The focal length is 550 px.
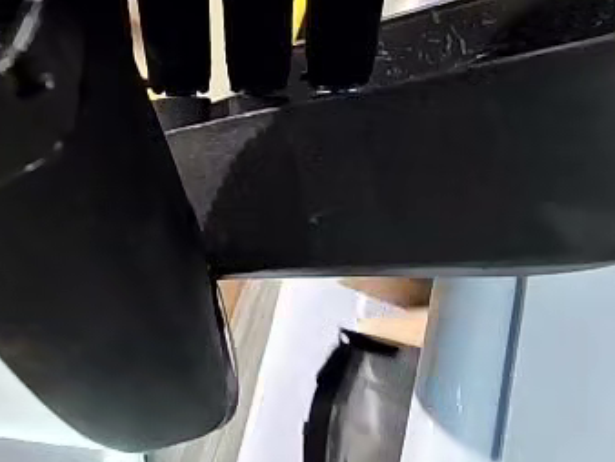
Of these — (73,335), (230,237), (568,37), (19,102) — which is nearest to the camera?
(19,102)

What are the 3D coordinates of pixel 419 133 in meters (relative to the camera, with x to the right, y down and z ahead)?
(0.016, -0.015, 0.087)

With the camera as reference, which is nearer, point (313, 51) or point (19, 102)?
point (19, 102)

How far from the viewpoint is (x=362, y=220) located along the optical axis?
9.1 cm

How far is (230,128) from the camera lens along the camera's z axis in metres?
0.103

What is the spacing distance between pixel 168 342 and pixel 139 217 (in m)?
0.024

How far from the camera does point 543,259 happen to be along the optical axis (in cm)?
8.7

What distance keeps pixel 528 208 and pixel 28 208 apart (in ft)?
0.220

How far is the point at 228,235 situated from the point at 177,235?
0.076 feet

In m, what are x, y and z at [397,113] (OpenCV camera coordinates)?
(0.014, -0.018, 0.088)

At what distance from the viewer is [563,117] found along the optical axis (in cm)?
7.9

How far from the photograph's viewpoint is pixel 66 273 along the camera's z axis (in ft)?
0.210

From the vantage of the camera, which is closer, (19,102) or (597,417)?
(19,102)

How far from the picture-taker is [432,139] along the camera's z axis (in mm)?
86

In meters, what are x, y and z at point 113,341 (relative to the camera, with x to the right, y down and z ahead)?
(-0.027, 0.015, 0.075)

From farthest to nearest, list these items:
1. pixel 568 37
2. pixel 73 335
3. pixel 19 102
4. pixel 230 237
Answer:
pixel 568 37, pixel 230 237, pixel 73 335, pixel 19 102

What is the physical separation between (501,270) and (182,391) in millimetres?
52

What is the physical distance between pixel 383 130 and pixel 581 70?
26 mm

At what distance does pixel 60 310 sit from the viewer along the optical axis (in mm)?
67

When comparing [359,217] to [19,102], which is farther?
[359,217]

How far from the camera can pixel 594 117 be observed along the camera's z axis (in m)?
0.078

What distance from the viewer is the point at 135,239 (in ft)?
0.221
